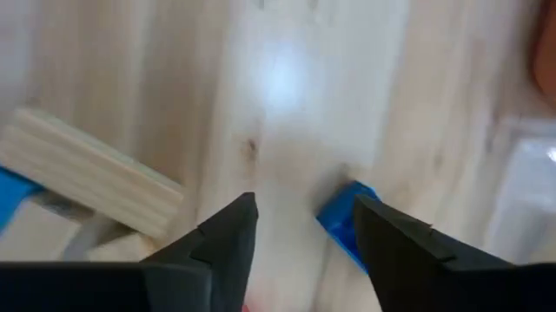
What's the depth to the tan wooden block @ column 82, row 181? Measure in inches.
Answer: 4.8 in
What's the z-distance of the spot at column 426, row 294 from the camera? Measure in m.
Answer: 0.061 m
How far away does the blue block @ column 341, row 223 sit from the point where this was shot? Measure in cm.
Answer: 15.2 cm
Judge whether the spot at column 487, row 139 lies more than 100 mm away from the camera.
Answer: Yes
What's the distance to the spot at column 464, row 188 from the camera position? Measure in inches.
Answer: 7.2 in
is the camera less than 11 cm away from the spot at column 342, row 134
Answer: No
